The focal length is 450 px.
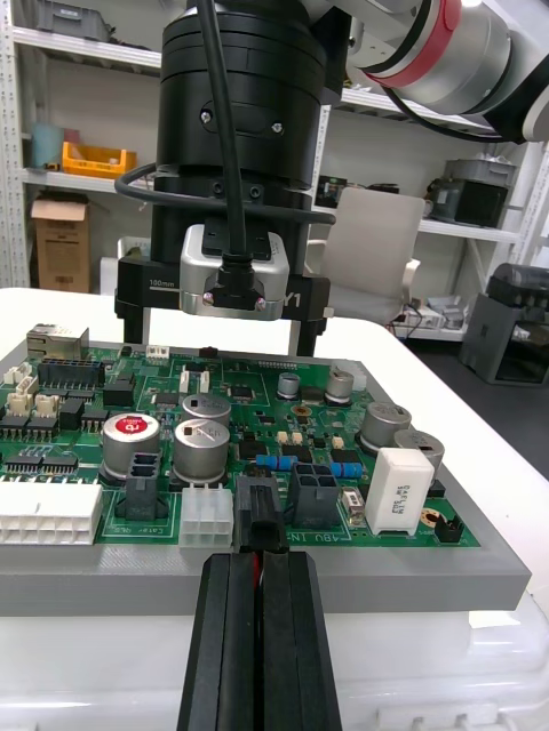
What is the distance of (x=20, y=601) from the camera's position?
11.1cm

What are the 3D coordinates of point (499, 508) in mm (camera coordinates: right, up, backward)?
(206, -131, -401)

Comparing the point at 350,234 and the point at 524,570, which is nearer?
the point at 524,570

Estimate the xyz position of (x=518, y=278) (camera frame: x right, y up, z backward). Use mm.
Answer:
(1445, 501, -2597)

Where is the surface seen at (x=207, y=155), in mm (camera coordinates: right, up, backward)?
(-28, 92, -197)

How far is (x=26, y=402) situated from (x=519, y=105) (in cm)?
39.3

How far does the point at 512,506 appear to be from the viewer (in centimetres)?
40.6

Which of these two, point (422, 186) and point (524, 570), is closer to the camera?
point (524, 570)

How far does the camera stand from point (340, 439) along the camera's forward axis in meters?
0.183

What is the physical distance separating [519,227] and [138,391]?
11.015 ft

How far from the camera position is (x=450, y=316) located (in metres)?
2.970

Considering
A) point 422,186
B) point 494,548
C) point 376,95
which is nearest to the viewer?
point 494,548

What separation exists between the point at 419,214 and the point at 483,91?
2061 mm

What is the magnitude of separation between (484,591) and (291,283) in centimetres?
15.1

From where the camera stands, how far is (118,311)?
0.789 ft

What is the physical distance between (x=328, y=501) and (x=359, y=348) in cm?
64.4

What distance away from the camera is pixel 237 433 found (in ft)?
0.598

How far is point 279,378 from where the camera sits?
21.7 centimetres

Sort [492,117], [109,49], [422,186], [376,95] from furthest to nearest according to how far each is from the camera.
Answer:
[422,186] > [376,95] > [109,49] > [492,117]

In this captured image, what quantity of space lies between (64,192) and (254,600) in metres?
2.827

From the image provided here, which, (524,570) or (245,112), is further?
(245,112)

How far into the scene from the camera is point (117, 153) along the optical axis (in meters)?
2.507

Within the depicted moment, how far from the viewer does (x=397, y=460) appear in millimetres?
131
